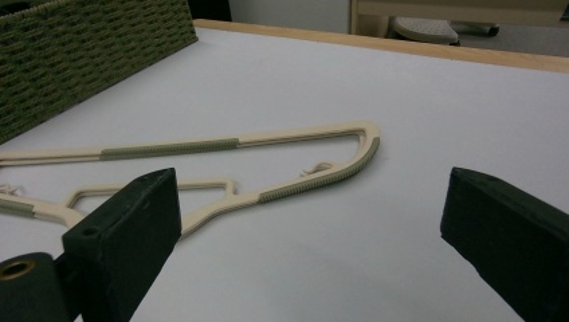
Relative to the camera, pixel x=326, y=34 sits at a depth of 0.54 m.
The Euclidean distance from pixel x=545, y=18 to pixel x=403, y=134 measures 1.25 m.
A straight line from pixel x=326, y=34 to pixel x=312, y=54 would be 0.13 m long.
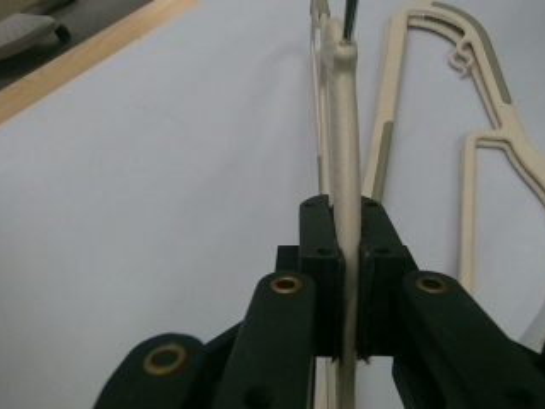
Relative to the camera, pixel x=164, y=316 sits at a depth of 0.21 m.
The Euclidean distance from pixel x=472, y=79 to pixel x=164, y=316 measures 0.26 m.
A straight line from pixel x=367, y=96 to pixel x=288, y=63 would be 0.08 m long.
